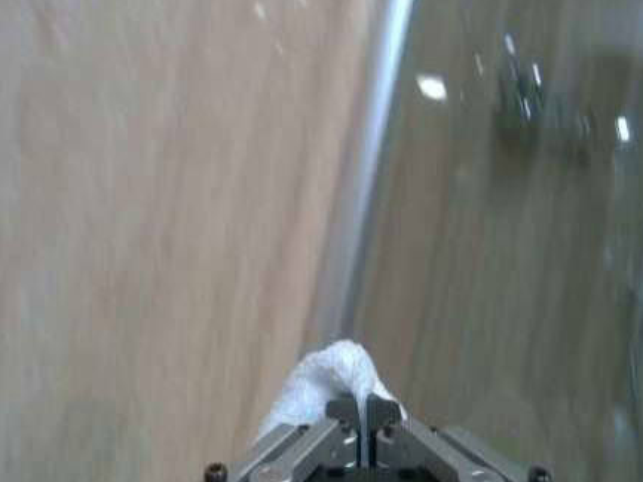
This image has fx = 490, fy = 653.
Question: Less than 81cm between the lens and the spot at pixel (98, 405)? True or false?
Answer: true

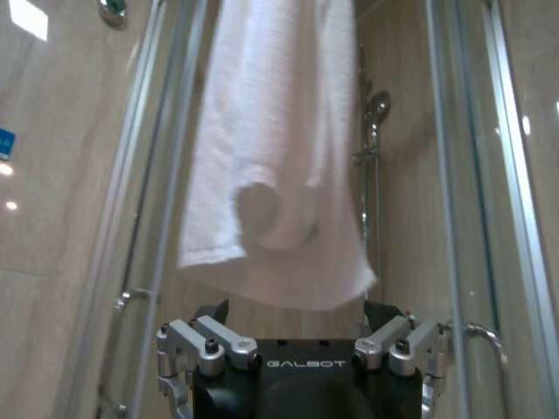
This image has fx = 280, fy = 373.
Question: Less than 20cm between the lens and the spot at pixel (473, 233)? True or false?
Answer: false

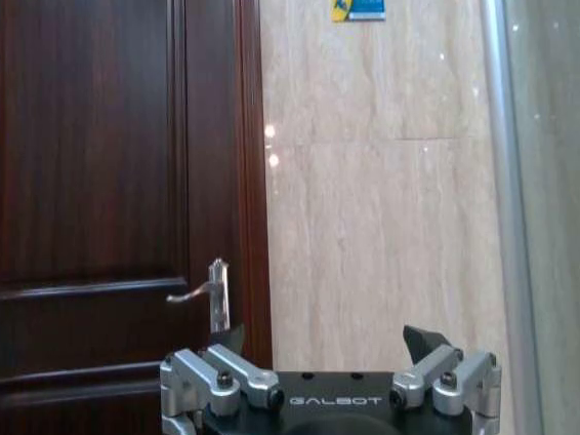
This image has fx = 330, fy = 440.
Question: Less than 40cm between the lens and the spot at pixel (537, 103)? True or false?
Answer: false

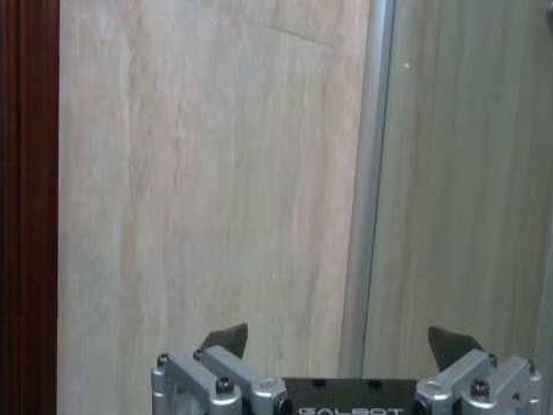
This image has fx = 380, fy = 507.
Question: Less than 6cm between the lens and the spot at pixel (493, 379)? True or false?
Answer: false

